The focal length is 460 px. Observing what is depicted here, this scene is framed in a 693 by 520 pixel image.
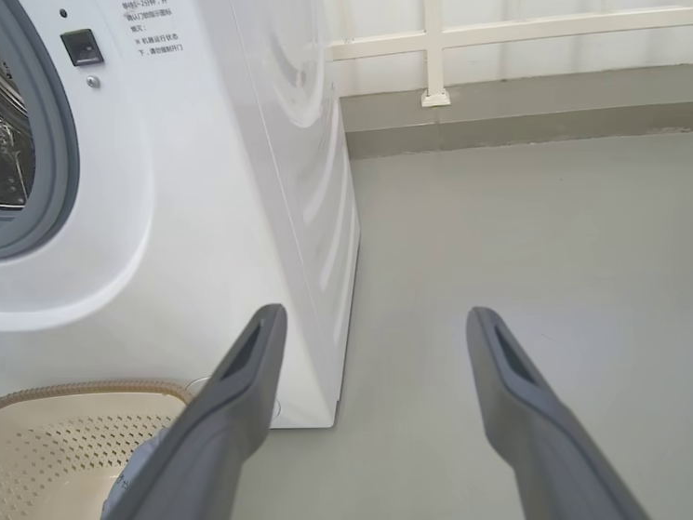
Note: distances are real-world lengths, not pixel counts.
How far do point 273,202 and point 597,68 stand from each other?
1.114 m

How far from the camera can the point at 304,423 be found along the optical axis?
527mm

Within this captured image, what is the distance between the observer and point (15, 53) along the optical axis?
30.0 cm

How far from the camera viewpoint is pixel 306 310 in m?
0.449

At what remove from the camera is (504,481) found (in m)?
0.480

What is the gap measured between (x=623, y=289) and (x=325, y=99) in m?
0.499

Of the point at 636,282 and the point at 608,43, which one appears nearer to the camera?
the point at 636,282

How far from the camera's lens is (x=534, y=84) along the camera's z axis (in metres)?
1.134

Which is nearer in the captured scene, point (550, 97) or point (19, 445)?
point (19, 445)

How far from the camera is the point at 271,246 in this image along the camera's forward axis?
370 mm

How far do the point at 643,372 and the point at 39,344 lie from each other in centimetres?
67.5

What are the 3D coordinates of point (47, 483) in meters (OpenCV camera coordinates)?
(-0.348, 0.261, 0.550)

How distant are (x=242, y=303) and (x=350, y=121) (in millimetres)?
780

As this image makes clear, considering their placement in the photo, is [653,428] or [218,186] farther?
[653,428]

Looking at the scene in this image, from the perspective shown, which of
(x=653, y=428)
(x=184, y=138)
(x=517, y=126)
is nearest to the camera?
(x=184, y=138)

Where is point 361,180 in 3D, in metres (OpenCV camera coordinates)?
(0.035, -0.179, 1.031)

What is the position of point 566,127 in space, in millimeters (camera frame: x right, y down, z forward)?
(495, -295, 1005)

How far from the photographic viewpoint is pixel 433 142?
106.6 cm

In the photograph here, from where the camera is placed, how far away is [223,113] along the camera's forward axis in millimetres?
301

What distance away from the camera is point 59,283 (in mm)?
443

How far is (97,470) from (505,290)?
1.910 ft

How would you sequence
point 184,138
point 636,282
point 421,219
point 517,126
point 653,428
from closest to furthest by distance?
1. point 184,138
2. point 653,428
3. point 636,282
4. point 421,219
5. point 517,126

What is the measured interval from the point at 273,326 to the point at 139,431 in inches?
19.81
